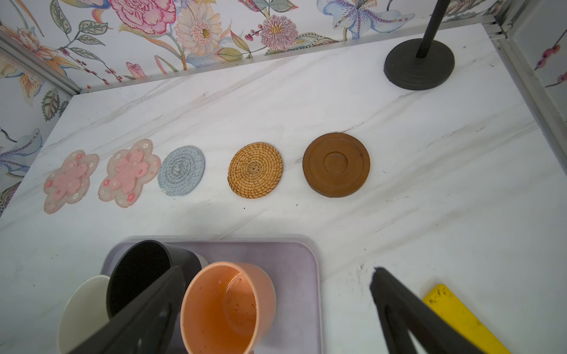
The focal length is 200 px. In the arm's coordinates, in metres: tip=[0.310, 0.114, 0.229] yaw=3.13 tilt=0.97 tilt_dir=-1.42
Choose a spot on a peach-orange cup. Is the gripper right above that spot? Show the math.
Peach-orange cup: at (229, 300)
Spot straight below the gripper: (313, 282)
Gap right in the picture ≈ -0.121 m
Gap up in the picture ≈ -0.022 m
Picture right, in the arm's axes = (cos(yaw), sin(yaw)) = (cos(3.13), sin(3.13)) = (-1.000, 0.012)
Picture up, in the arm's axes = (-sin(yaw), cos(yaw)) = (-0.012, -1.000)
Move = gap right × picture right + gap up × picture up = -0.121 × (-1.000, 0.012) + (-0.022) × (-0.012, -1.000) = (0.121, 0.021) m
Goal = tip + move = (0.310, 0.114) + (0.121, 0.021) = (0.431, 0.135) m
Length of the move = √(0.121² + 0.021²) = 0.123 m
Lined up (within 0.02 m)? 0.123 ≥ 0.02, so no
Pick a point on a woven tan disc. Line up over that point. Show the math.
Woven tan disc: at (257, 165)
Spot straight below the gripper: (313, 282)
Gap right in the picture ≈ -0.090 m
Gap up in the picture ≈ 0.181 m
Picture right, in the arm's axes = (cos(yaw), sin(yaw)) = (cos(3.13), sin(3.13)) = (-1.000, 0.012)
Picture up, in the arm's axes = (-sin(yaw), cos(yaw)) = (-0.012, -1.000)
Move = gap right × picture right + gap up × picture up = -0.090 × (-1.000, 0.012) + 0.181 × (-0.012, -1.000) = (0.088, -0.182) m
Goal = tip + move = (0.310, 0.114) + (0.088, -0.182) = (0.398, -0.068) m
Length of the move = √(0.088² + (-0.182)²) = 0.202 m
Lined up before the move (within 0.02 m)? 0.202 ≥ 0.02, so no
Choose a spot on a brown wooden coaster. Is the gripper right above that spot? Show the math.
Brown wooden coaster: at (335, 156)
Spot straight below the gripper: (313, 282)
Gap right in the picture ≈ 0.052 m
Gap up in the picture ≈ 0.179 m
Picture right, in the arm's axes = (cos(yaw), sin(yaw)) = (cos(3.13), sin(3.13)) = (-1.000, 0.012)
Picture up, in the arm's axes = (-sin(yaw), cos(yaw)) = (-0.012, -1.000)
Move = gap right × picture right + gap up × picture up = 0.052 × (-1.000, 0.012) + 0.179 × (-0.012, -1.000) = (-0.054, -0.178) m
Goal = tip + move = (0.310, 0.114) + (-0.054, -0.178) = (0.256, -0.064) m
Length of the move = √((-0.054)² + (-0.178)²) = 0.186 m
Lined up (within 0.02 m)? 0.186 ≥ 0.02, so no
